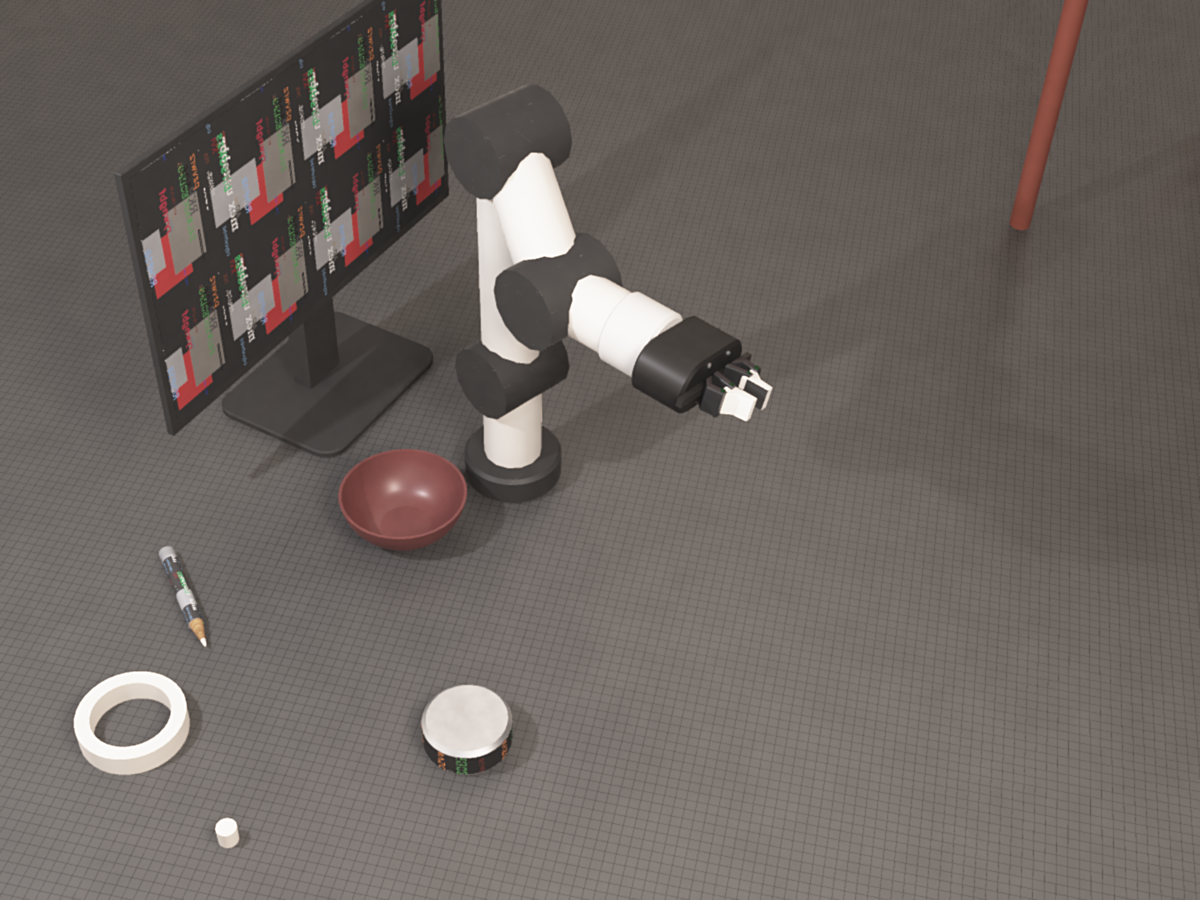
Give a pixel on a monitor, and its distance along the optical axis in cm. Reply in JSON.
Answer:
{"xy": [292, 229], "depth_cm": 170.8}

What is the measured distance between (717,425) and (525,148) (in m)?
0.509

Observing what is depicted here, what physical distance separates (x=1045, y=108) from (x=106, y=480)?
1240 millimetres

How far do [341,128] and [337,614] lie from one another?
0.518 m

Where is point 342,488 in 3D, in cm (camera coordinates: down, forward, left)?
(4.1, 170.5, 27.3)

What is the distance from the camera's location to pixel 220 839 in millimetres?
1433

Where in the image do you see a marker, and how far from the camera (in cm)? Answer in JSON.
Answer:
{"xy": [183, 592], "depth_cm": 163.7}

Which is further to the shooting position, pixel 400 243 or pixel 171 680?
pixel 400 243

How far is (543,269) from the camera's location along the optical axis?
1456mm

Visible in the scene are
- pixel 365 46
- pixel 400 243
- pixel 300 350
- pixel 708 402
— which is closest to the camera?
pixel 708 402

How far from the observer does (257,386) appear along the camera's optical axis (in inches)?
74.07

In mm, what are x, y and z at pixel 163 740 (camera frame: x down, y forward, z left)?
(270, 1494, 405)

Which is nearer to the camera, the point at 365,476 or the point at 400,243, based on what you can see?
the point at 365,476

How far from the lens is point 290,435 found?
5.977 ft

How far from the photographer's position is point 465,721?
59.31 inches

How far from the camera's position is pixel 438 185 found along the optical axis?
76.85 inches

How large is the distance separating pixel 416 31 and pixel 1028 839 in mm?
1061

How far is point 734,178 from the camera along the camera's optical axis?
2.248 metres

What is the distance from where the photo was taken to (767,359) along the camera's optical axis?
1.962m
